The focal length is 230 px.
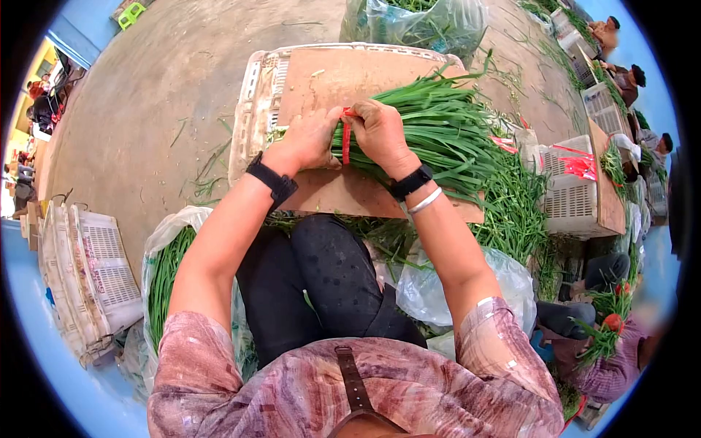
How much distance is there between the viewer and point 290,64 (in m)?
0.432

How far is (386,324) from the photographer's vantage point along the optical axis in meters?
0.366

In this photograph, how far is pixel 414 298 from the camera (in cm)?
61.5

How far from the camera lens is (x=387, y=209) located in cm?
41.1

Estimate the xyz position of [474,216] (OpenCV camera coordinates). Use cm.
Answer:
(27.0, 2.2, 41.2)

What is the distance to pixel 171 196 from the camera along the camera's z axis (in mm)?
753

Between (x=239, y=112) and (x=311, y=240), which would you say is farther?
(x=239, y=112)

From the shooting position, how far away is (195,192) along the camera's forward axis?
0.760 meters

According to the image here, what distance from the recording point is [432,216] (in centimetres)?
27.5

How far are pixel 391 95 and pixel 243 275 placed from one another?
0.414 metres

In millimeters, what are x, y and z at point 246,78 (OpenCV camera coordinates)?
(-238, -310, 442)

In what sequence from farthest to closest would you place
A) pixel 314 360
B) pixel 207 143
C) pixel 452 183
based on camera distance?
pixel 207 143, pixel 452 183, pixel 314 360

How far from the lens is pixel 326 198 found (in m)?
0.407

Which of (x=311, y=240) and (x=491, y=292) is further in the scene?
(x=311, y=240)

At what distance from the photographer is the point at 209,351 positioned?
0.138m

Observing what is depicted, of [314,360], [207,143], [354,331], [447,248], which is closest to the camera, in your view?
[314,360]

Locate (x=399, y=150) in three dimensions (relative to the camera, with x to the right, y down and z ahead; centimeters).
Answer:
(7.1, -7.2, 27.8)

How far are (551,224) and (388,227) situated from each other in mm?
799

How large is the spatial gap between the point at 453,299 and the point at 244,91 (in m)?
0.580

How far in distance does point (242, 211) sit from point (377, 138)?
18.9cm

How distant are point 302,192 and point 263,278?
17.2 cm

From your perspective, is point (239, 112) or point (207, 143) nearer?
point (239, 112)

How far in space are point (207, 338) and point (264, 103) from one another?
17.83 inches
